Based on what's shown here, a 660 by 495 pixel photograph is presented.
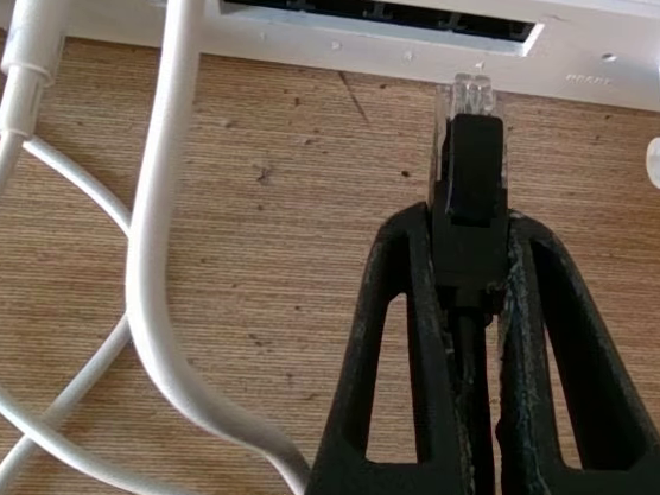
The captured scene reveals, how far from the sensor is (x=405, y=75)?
0.17 meters

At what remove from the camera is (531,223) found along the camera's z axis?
0.12 meters

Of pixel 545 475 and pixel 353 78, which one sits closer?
pixel 545 475

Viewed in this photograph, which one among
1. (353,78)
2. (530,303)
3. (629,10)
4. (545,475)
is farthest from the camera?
(353,78)

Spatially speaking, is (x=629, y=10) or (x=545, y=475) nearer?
(x=545, y=475)

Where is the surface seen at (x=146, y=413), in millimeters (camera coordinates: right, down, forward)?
(-34, 31, 146)

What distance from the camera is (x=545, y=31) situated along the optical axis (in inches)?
5.69

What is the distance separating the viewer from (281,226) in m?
0.16

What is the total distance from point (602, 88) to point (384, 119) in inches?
1.89

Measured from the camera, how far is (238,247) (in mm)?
155

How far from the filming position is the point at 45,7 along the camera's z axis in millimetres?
140

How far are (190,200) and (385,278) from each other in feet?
0.20

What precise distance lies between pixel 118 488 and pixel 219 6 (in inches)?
3.61

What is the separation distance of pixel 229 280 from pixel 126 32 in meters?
0.05

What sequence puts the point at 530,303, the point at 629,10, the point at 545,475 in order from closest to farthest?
1. the point at 545,475
2. the point at 530,303
3. the point at 629,10

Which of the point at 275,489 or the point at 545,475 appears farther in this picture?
the point at 275,489

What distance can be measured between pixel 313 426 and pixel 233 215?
0.04 m

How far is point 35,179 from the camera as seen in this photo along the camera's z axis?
0.16 metres

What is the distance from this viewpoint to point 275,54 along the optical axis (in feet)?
0.53

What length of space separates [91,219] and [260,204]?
0.03 metres

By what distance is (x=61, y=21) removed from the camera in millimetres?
141

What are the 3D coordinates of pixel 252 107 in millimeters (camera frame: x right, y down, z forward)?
(-16, -29, 164)

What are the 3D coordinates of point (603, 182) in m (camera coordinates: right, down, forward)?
(0.060, -0.014, 0.164)
